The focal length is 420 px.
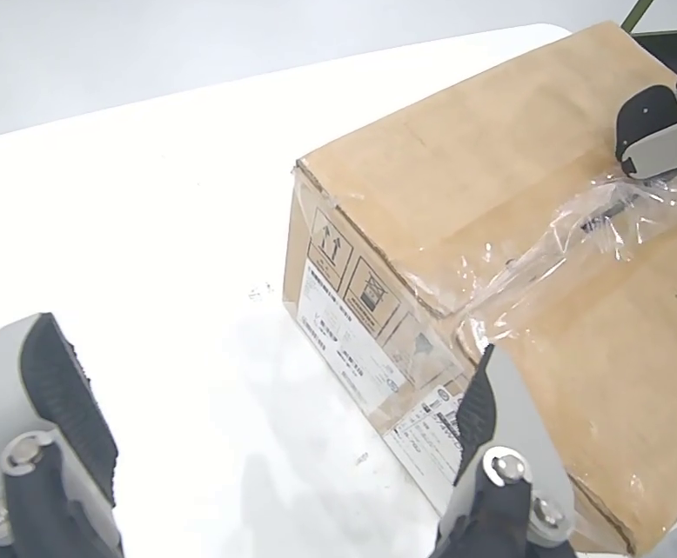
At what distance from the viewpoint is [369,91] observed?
0.543 m

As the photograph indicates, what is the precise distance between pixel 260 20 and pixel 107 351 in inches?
67.34

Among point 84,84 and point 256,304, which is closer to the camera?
point 256,304

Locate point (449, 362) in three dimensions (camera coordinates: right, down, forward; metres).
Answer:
(0.055, 0.041, 0.211)

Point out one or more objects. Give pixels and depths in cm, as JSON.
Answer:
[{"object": "box", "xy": [518, 240], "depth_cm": 23.8}]

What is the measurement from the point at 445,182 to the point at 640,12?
107.8 cm

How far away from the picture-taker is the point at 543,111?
29.1 cm

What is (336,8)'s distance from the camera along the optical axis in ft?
5.850

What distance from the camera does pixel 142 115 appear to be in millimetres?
463

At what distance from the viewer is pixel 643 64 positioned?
340mm

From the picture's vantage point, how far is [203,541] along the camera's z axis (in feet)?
0.862

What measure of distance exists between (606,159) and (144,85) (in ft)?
4.892

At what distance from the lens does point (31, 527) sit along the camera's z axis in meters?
0.058

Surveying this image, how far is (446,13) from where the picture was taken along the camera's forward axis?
189.8 cm

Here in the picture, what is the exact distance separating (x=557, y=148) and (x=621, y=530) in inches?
8.32

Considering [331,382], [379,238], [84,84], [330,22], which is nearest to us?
[379,238]

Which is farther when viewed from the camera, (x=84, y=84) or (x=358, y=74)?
(x=84, y=84)

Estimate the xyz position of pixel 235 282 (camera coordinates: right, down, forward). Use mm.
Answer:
(-94, 2, 377)
